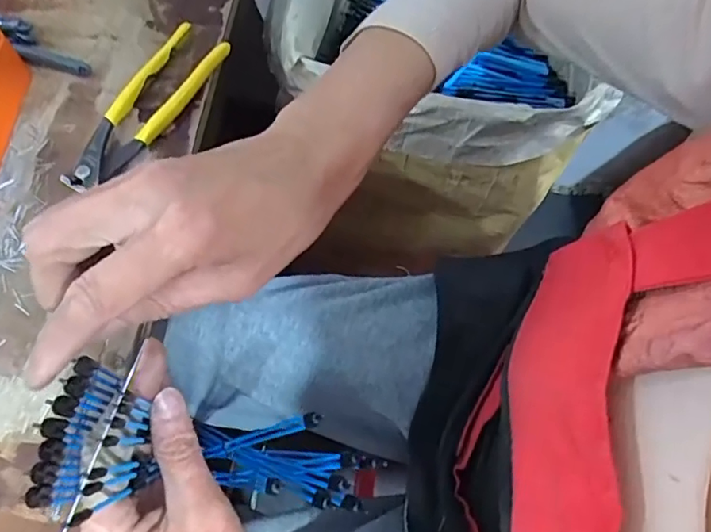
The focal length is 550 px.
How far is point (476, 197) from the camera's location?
60.3 cm

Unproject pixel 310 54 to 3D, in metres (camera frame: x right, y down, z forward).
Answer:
(-0.041, -0.191, 0.489)

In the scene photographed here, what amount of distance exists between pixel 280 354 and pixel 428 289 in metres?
0.143

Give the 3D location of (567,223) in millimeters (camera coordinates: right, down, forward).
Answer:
(484, -96, 1267)

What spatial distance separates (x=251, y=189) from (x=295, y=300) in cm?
22.8

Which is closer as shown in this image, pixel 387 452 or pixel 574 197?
pixel 387 452

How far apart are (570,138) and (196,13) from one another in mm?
375

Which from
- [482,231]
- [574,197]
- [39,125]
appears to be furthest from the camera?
[574,197]

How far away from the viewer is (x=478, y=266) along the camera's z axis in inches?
20.29

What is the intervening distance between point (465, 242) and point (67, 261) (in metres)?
0.549

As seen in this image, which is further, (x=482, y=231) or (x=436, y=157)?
(x=482, y=231)

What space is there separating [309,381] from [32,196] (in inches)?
9.92

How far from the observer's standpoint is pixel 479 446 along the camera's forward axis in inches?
17.49

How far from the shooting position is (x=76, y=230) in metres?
0.203

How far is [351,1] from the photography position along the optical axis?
0.748 m

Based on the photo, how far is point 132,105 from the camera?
415mm

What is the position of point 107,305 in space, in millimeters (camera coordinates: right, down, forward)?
(-92, 15, 200)

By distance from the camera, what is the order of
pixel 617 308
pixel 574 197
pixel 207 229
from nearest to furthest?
pixel 207 229, pixel 617 308, pixel 574 197

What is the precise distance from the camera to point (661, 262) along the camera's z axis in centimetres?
22.5

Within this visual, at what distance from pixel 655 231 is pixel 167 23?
40.2 cm

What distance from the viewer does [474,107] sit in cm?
46.9

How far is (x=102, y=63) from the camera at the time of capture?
1.423 feet

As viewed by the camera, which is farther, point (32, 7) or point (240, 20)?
point (240, 20)
